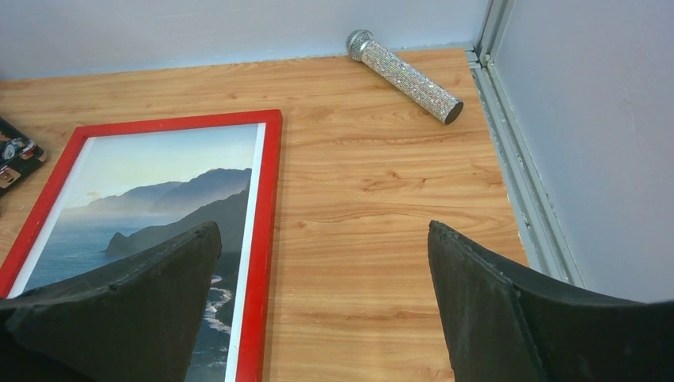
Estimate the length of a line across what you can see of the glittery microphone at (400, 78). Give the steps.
Actual size ≈ 3.8 cm
Edge pixels: (395, 86), (411, 65)
Size in pixels = √((411 − 395)² + (86 − 65)²) = 26 px
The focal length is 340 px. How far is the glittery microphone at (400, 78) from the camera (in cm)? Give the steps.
Depth = focal length × actual size ÷ size in pixels = 340 × 3.8 ÷ 26 = 49.7 cm
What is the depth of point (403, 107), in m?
0.53
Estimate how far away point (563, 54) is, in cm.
41.3
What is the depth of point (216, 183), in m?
0.47
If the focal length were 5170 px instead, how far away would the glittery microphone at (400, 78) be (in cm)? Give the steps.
Depth = focal length × actual size ÷ size in pixels = 5170 × 3.8 ÷ 26 = 755.6 cm
